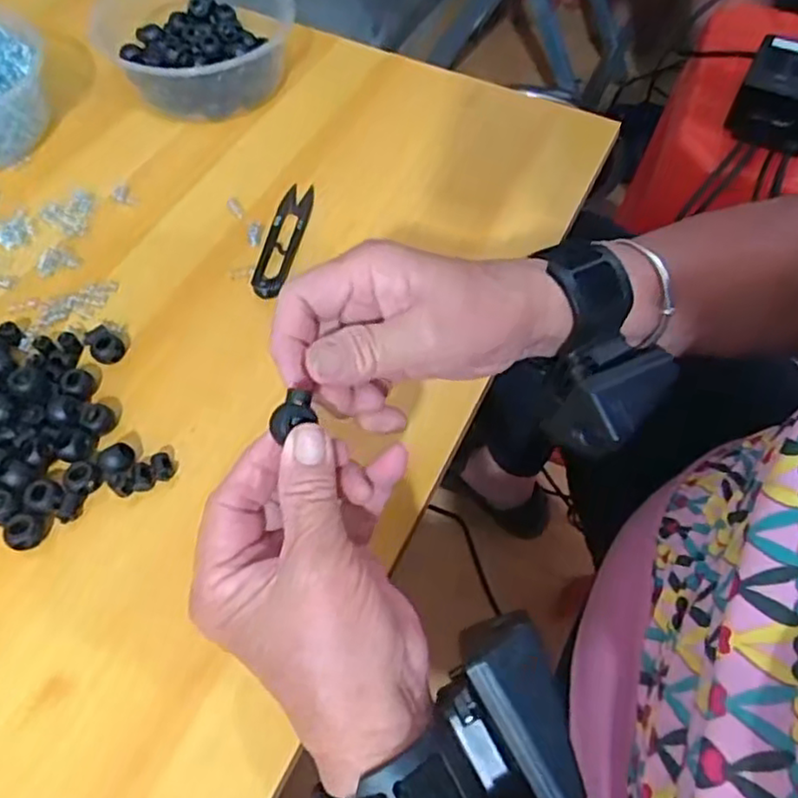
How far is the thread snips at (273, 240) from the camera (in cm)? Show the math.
Edges: (310, 185), (266, 300)
Physical size ≈ 7.9 cm
Apparent size = √((310 - 266)² + (300 - 185)²) = 123 px
Focal length ≈ 670 px
Depth = focal length × physical size / apparent size = 670 × 7.9 / 123 = 43.0 cm
